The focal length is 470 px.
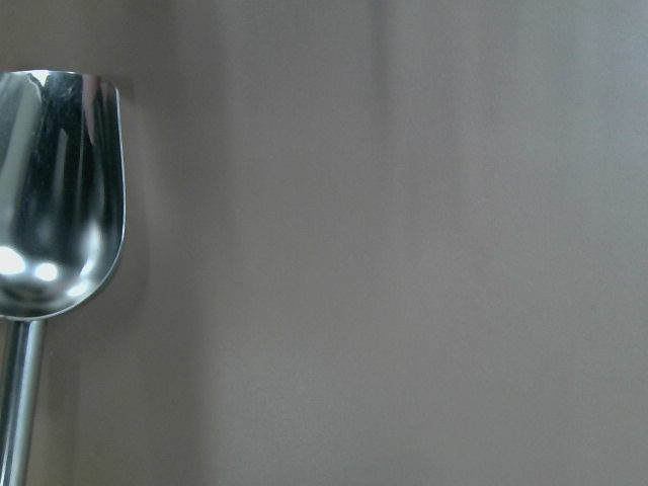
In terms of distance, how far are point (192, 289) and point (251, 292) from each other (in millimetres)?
37

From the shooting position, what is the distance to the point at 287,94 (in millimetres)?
293

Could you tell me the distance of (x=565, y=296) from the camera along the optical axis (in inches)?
12.25

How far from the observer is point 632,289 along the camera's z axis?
31.4 centimetres

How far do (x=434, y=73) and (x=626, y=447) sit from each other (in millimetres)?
285

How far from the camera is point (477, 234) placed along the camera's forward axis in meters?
0.305

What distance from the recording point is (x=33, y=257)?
26.2 centimetres

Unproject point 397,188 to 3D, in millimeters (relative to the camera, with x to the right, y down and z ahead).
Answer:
(46, -34, 301)

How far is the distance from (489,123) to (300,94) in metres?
0.123

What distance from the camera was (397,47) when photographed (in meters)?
0.295

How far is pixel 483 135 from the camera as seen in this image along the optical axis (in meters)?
0.302

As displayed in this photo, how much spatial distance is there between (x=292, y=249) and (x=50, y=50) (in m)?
0.191

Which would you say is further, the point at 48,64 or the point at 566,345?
the point at 566,345

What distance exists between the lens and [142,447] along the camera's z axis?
0.301 meters

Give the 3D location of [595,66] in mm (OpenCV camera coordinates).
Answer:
(176, -114, 303)

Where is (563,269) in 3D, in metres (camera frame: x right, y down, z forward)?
(0.158, 0.019, 0.310)

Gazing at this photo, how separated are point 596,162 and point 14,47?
0.373 metres

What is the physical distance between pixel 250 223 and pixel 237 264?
0.028 metres

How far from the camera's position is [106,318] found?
295 mm
